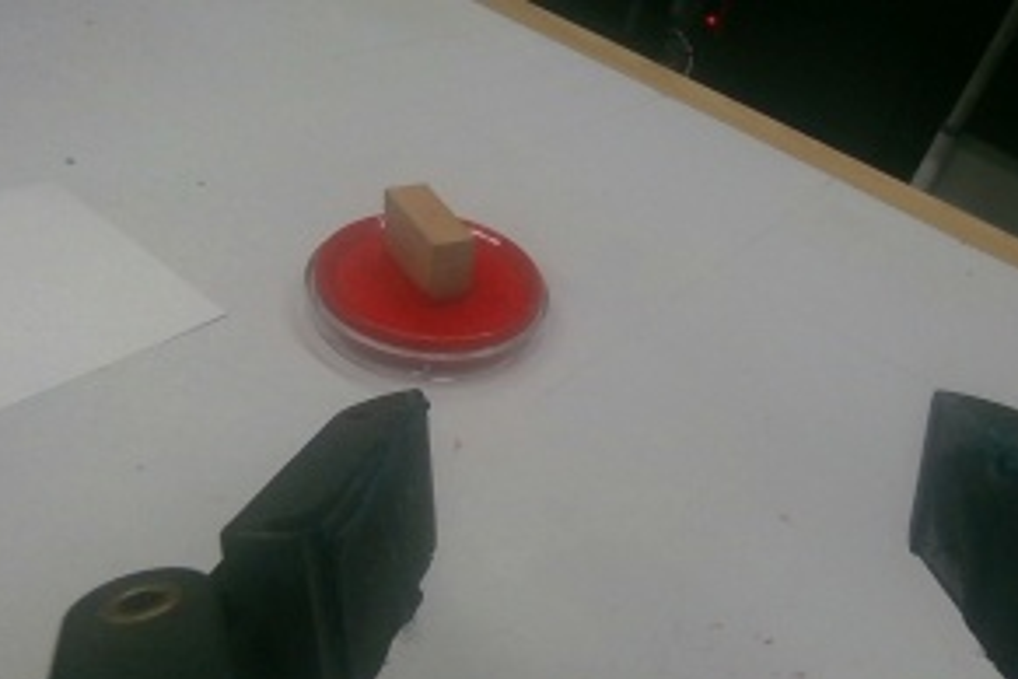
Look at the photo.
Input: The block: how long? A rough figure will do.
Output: 4 centimeters.
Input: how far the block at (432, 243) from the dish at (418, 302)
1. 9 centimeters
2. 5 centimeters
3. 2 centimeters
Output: 3
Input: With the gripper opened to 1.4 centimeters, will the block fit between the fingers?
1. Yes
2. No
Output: 2
